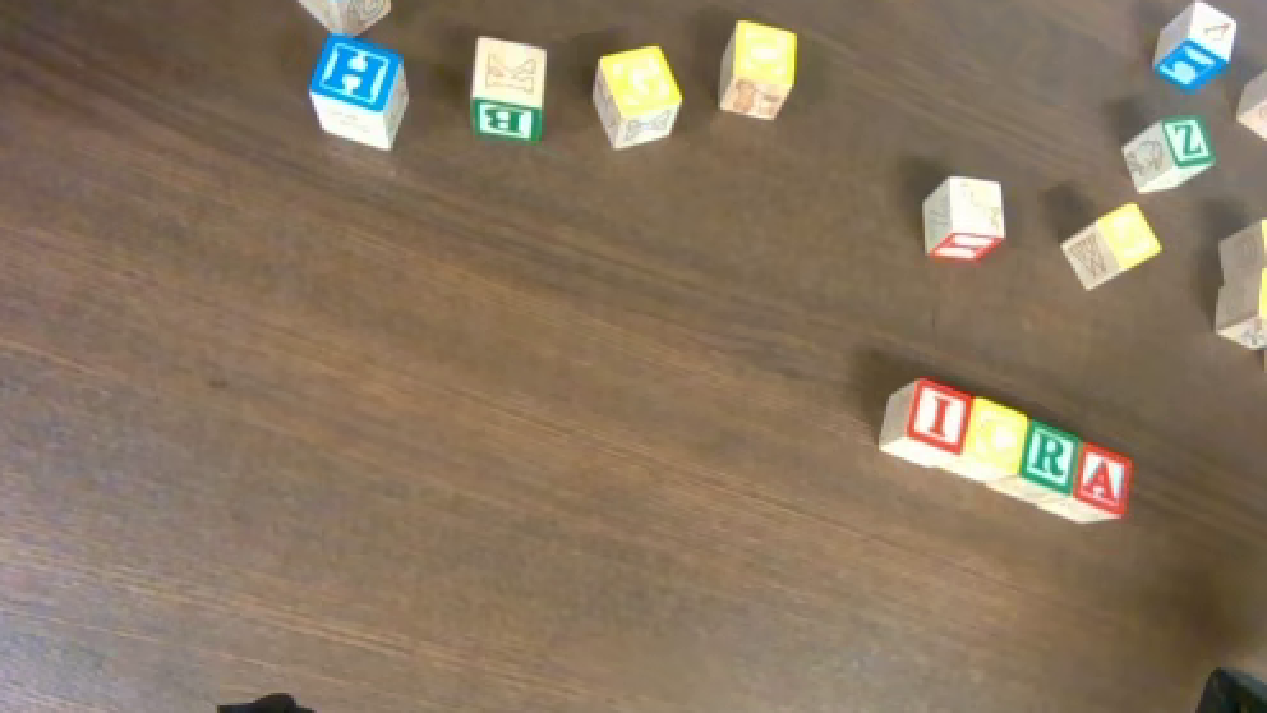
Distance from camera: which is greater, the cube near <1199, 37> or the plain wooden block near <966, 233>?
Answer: The cube.
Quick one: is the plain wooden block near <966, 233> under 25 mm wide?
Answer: Nope.
